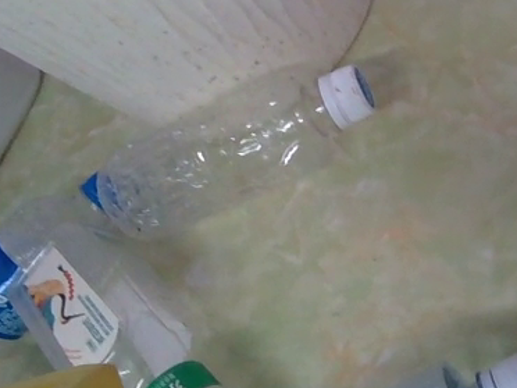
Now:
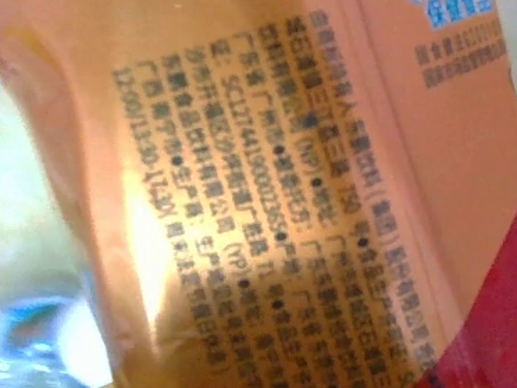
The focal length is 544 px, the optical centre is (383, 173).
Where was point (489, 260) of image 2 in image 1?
out of view
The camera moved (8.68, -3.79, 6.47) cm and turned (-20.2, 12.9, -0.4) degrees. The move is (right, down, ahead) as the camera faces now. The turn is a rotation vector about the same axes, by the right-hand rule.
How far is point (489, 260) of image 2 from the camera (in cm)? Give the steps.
Match in image 1: out of view, so can't triangulate
Depth ≈ 5.7 cm
